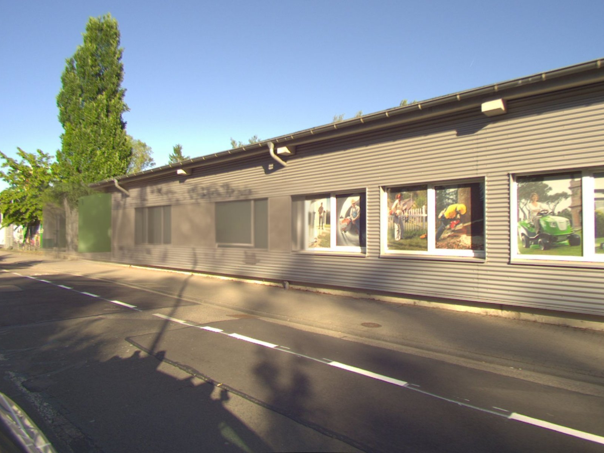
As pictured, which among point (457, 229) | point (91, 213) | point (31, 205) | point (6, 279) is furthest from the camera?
point (31, 205)

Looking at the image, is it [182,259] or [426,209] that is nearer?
[426,209]

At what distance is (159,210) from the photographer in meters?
14.6

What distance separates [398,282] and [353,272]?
1.10 m

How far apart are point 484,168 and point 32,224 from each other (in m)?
30.2

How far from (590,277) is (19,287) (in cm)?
1441

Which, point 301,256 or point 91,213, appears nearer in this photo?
point 301,256

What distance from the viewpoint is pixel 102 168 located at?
22741 mm

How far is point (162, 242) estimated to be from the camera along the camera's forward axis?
586 inches

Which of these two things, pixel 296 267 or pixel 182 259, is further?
pixel 182 259

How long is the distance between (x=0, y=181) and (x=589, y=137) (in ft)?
107

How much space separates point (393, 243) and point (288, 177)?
11.0ft

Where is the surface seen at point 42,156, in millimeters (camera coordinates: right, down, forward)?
(-18617, -4885, 27502)

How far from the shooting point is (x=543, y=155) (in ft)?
19.4

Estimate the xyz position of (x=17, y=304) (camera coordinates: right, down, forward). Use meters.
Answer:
(-6.32, 1.68, 8.56)

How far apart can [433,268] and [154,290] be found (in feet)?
26.0

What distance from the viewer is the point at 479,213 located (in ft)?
22.1

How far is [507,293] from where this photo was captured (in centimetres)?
623

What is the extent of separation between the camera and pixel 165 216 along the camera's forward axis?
15033mm

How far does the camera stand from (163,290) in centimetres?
1104

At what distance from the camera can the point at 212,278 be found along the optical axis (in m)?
12.3

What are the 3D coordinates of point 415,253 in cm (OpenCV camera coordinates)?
(228, 52, 754)

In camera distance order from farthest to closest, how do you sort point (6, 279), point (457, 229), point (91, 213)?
point (91, 213), point (6, 279), point (457, 229)
